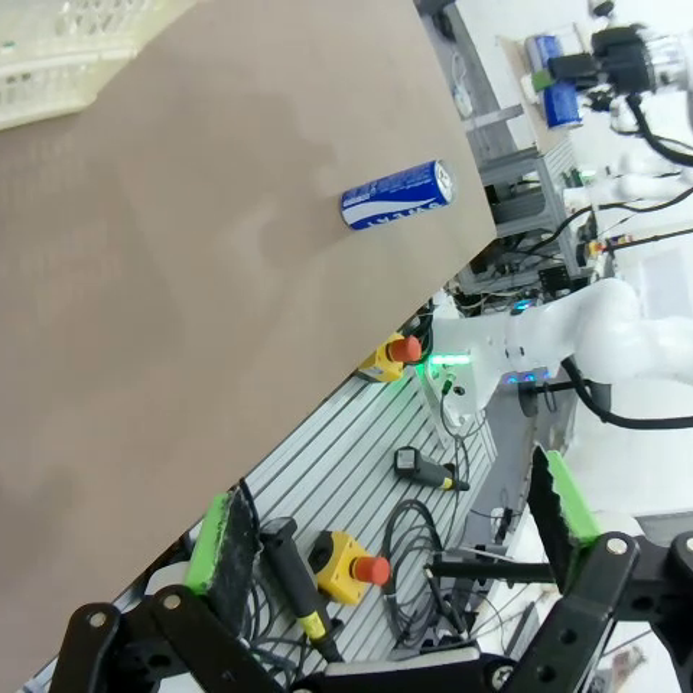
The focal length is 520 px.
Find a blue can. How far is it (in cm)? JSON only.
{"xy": [420, 188], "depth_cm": 54.9}
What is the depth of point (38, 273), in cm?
31.4
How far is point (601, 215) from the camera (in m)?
2.956
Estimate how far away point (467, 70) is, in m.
4.047
